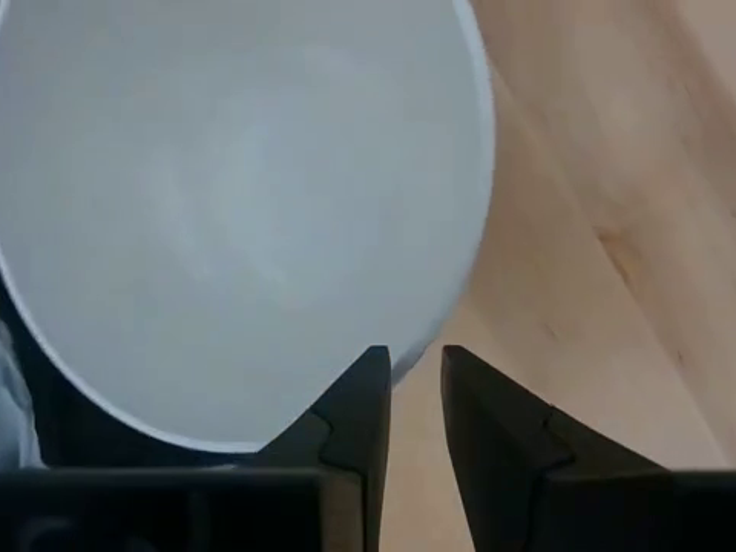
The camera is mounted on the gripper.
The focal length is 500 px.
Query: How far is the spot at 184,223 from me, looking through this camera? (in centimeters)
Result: Approximately 17.9 cm.
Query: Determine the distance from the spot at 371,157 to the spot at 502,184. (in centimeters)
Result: Somewhere around 4.5 cm.
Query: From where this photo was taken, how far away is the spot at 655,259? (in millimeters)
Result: Roughly 151 mm.
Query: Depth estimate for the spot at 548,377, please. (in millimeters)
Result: Roughly 165 mm.
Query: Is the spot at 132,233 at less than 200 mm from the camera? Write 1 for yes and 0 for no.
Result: 1
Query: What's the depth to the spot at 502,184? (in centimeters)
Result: I'd estimate 16.6 cm.
